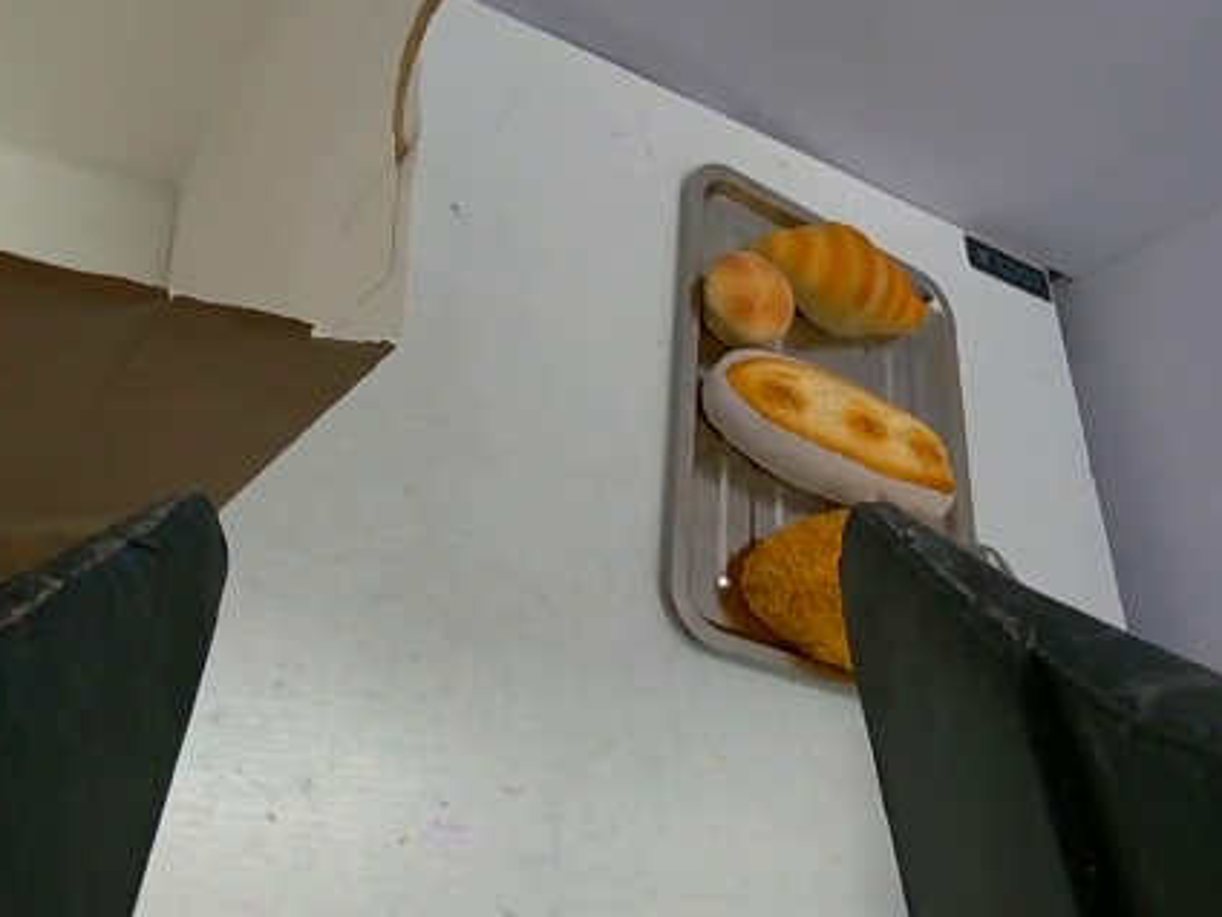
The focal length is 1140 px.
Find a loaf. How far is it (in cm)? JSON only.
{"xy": [828, 436], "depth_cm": 69.2}
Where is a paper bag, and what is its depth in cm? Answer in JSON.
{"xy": [148, 142], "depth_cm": 52.7}
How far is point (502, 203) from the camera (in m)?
0.682
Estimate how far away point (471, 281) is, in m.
0.646
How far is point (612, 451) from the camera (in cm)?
65.5
